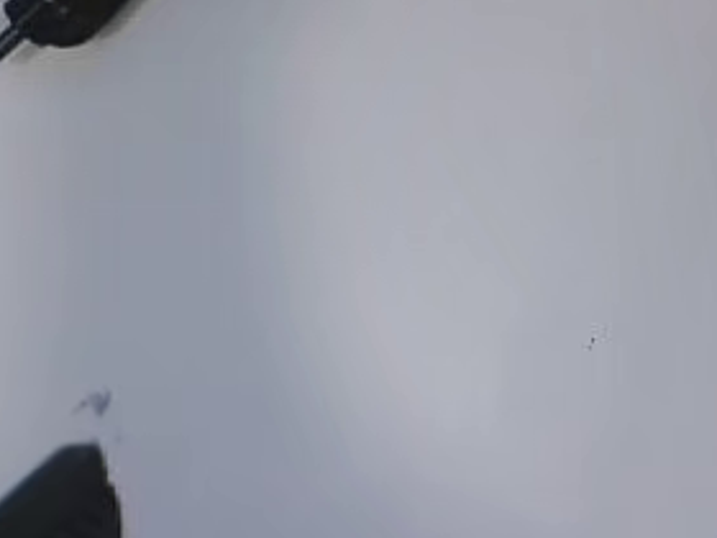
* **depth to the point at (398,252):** 11.0 inches
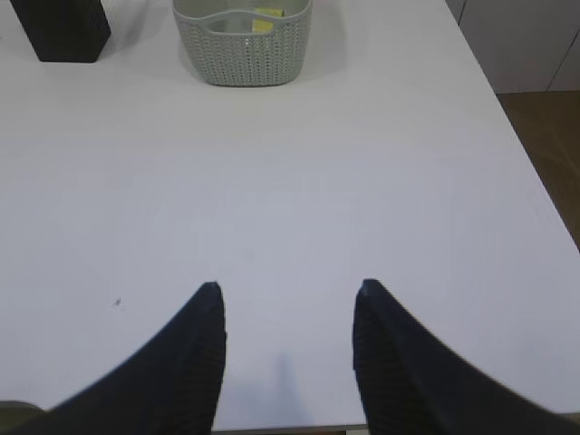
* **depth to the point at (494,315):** 13.8 inches
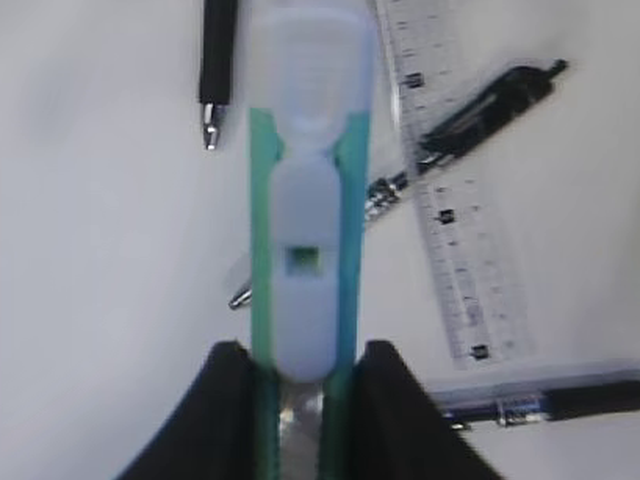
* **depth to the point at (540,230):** 11.4 inches
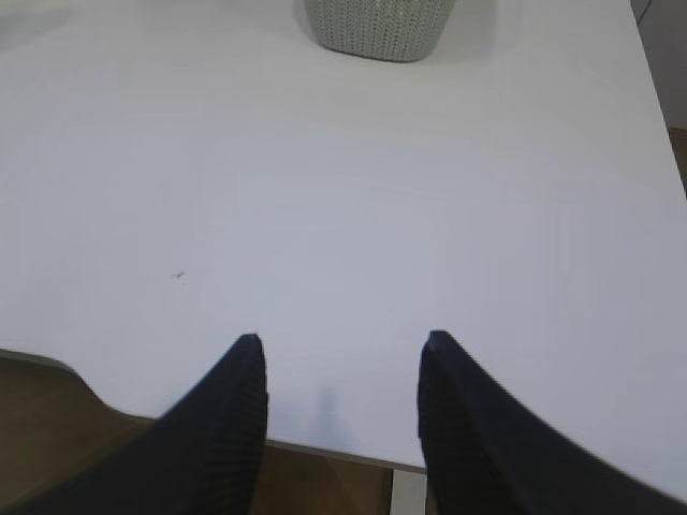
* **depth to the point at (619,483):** 2.6 inches
